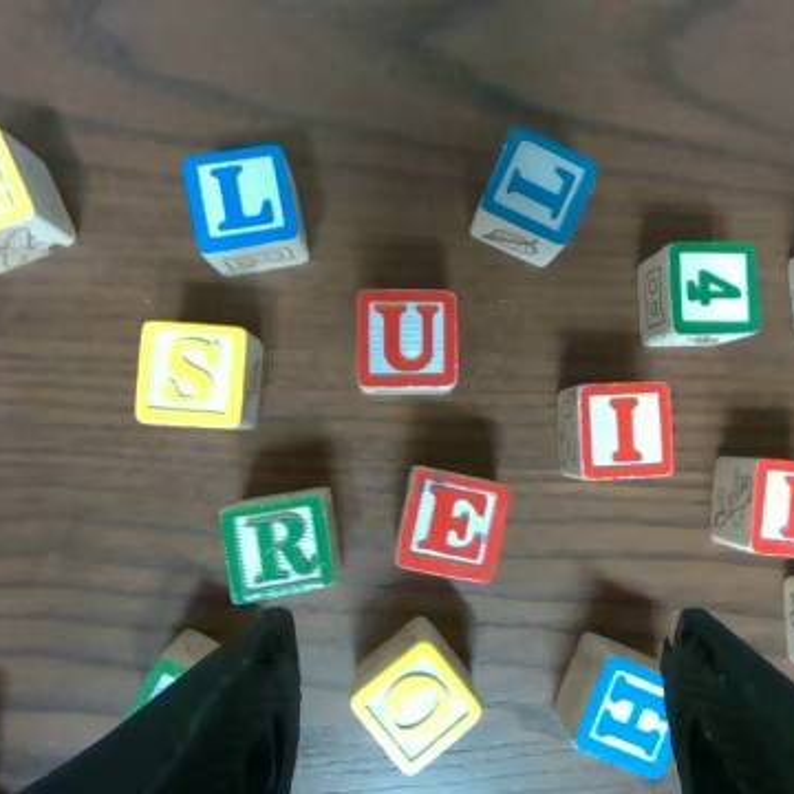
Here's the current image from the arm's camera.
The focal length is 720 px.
Along the tool axis, the yellow-faced cube at (199, 360) sits beyond the tool tip by 12 cm.
Counting only the direction the gripper points, the block at (543, 175) is ahead of the jaw tips by 16 cm.
To reach the yellow-faced cube at (199, 360), the hand has to go left.
The gripper is lined up with the block at (543, 175) once it moves 2 cm to the right and 4 cm up.
